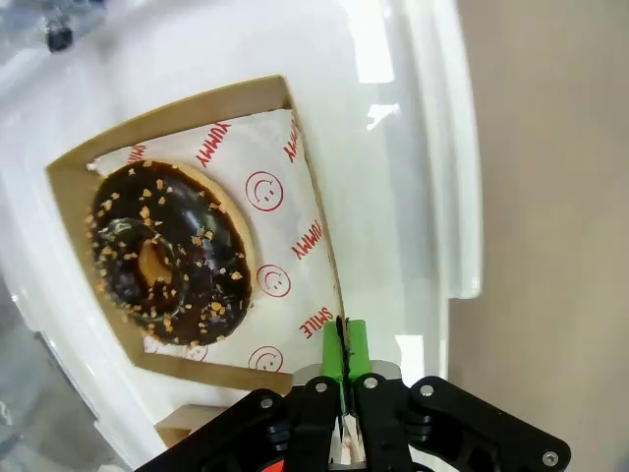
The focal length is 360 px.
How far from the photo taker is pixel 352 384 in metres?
0.11

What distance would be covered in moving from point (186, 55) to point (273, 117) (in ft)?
0.15

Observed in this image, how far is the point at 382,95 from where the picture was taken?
0.14m

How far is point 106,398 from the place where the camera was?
24.0cm

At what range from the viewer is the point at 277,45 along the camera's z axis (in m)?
0.13

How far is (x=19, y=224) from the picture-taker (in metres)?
0.18

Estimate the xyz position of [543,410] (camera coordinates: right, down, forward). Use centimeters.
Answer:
(20.2, 14.3, 23.3)

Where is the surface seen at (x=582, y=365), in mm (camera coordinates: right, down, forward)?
(224, 99, 217)

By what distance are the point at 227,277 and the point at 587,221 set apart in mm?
208

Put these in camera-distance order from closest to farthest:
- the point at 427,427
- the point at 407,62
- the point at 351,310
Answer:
1. the point at 427,427
2. the point at 407,62
3. the point at 351,310

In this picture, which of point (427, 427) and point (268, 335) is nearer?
point (427, 427)

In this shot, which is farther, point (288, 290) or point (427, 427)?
point (288, 290)

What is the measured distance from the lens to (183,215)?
0.470ft

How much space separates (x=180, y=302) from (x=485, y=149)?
16.2 cm

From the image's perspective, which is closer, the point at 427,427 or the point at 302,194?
the point at 427,427

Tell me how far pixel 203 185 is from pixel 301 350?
0.10 metres

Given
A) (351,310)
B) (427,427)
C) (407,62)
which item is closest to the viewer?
(427,427)

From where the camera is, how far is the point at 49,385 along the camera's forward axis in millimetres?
220

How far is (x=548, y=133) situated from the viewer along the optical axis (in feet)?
0.49

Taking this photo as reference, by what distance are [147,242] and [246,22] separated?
0.11 metres

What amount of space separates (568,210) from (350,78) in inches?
5.74

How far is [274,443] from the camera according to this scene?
9.5 centimetres

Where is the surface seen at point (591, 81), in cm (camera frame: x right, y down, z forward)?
(15.8, -9.0, 13.8)
